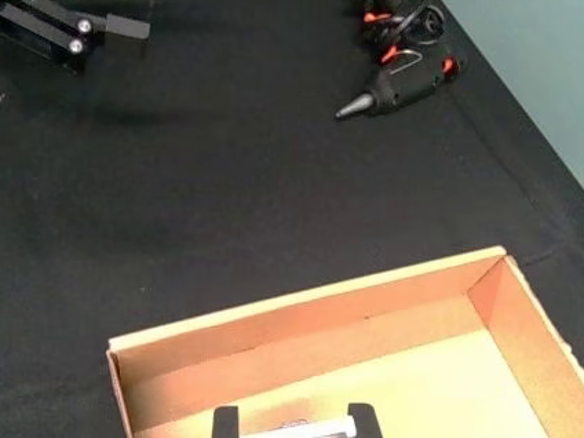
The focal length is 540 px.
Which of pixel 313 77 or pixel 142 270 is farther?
pixel 313 77

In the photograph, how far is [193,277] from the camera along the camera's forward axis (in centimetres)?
27.6

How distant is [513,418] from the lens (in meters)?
0.28

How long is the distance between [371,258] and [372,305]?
0.143 ft

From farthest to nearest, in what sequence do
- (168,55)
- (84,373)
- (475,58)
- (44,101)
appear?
(475,58) > (168,55) > (44,101) > (84,373)

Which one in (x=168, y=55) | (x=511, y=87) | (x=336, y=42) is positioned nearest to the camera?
(x=168, y=55)

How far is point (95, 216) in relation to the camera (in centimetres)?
28.0

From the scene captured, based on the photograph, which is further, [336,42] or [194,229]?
[336,42]

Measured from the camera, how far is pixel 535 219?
36.0 cm

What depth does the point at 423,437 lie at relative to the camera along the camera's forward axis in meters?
0.26

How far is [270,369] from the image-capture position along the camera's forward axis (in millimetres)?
256

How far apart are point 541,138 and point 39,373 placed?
36.5 cm

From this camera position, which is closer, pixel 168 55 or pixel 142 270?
pixel 142 270

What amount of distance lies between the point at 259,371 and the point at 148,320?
5.9 centimetres

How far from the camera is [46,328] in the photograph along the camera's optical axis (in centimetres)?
24.0

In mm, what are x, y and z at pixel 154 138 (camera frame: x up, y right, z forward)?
(48, -82, 321)

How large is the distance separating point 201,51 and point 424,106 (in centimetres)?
16.2

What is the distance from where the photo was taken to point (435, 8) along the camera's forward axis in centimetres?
39.0

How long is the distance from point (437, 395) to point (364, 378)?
0.04 meters

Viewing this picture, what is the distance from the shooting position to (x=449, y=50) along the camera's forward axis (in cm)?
41.7

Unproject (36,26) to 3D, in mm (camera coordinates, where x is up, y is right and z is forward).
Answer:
(78, -103, 215)

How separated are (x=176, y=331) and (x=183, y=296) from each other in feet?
0.17

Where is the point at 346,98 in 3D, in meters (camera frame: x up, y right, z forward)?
(0.083, 0.037, 0.383)
